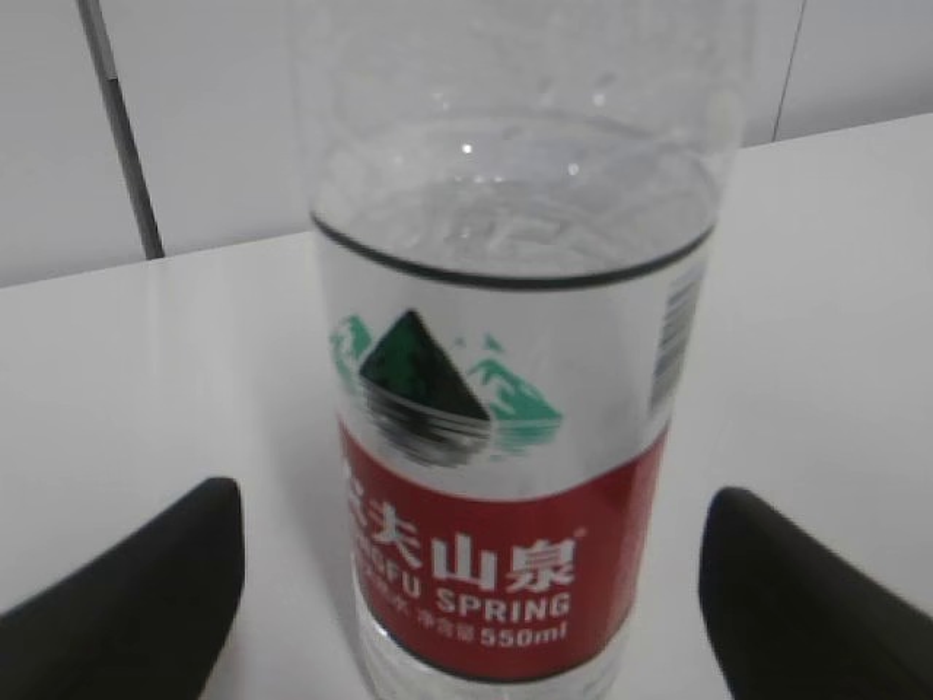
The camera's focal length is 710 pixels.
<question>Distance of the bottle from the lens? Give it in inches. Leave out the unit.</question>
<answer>4.2</answer>
